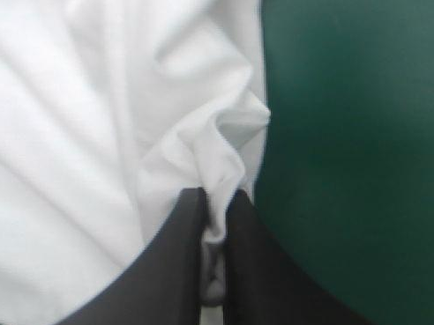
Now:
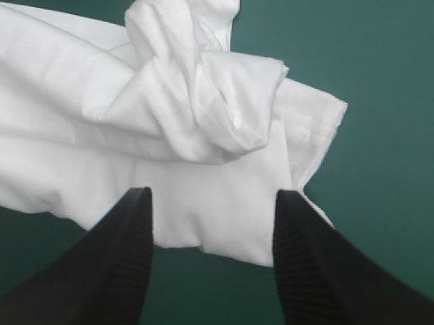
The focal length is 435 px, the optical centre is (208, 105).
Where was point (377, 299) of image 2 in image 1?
on the gripper
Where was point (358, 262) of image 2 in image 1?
on the gripper
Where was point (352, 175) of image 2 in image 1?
out of view
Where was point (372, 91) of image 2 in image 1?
out of view
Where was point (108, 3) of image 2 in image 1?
out of view
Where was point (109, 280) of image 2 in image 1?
on the gripper
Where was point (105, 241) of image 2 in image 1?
on the gripper
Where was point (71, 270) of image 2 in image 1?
on the gripper
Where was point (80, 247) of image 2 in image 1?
on the gripper
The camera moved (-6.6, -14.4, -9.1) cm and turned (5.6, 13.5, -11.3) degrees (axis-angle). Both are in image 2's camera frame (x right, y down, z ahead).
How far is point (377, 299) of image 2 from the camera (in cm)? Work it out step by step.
Match in image 1: it moves with the camera, so can't triangulate
Depth by eye ≈ 7.0 cm
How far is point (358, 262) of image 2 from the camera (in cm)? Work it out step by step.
Match in image 1: it moves with the camera, so can't triangulate
Depth by eye ≈ 8.2 cm
